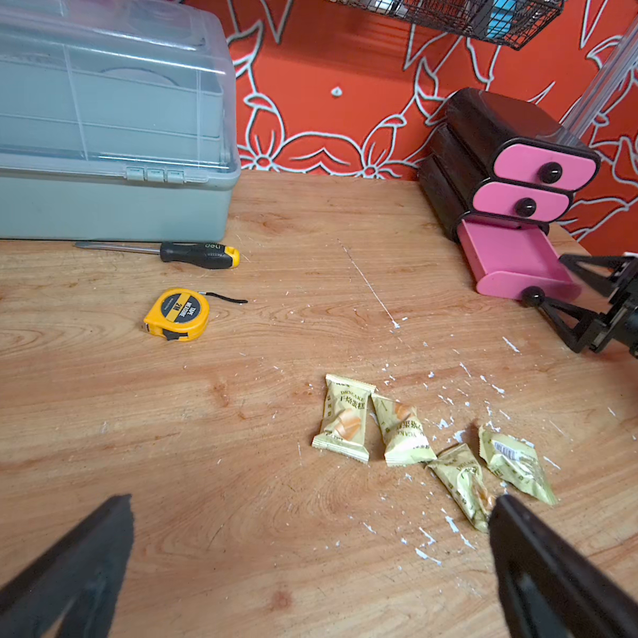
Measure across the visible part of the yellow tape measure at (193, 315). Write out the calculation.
Physical span ≈ 5.3 cm
Edge pixels: (190, 340), (197, 292)
Span in pixels = √((197 - 190)² + (340 - 292)²) = 49 px
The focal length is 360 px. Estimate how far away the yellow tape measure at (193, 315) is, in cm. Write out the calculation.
Depth = focal length · physical span / span in pixels = 360 · 5.3 / 49 = 38.9 cm
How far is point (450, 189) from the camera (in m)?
0.657
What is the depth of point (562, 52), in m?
0.708
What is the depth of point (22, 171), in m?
0.356
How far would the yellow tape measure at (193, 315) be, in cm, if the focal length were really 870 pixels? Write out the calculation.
Depth = focal length · physical span / span in pixels = 870 · 5.3 / 49 = 94.1 cm
